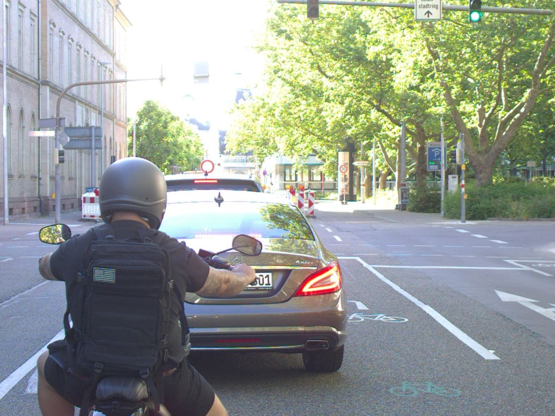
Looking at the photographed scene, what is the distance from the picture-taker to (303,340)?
959cm

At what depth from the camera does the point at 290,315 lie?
31.0ft

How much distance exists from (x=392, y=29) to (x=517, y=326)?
4497 cm

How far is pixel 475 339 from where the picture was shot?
13346 mm

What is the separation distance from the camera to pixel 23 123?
53.7m

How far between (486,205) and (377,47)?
54.3 feet

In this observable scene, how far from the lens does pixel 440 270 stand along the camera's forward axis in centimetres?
2384

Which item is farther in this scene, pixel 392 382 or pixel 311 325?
pixel 392 382

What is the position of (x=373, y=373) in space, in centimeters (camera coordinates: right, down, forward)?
(77, 132, 1098)

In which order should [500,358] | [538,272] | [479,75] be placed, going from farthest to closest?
[479,75], [538,272], [500,358]

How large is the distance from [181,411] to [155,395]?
10.2 inches

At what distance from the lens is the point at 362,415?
8992 mm

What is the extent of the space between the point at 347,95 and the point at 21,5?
25.9 meters

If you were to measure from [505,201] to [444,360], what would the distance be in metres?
44.0

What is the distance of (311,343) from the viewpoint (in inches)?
381

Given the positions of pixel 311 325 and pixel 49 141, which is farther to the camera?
pixel 49 141

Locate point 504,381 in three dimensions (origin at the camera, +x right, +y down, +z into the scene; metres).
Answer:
(1.75, 1.33, 10.57)

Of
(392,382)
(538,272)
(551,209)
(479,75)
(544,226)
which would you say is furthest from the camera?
(479,75)

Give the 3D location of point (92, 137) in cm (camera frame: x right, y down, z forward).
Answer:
(-878, -333, 6458)

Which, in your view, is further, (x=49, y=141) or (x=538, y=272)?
(x=49, y=141)

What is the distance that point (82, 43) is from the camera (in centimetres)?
6950

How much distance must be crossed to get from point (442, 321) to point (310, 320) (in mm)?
5596

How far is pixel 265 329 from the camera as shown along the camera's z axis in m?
9.58
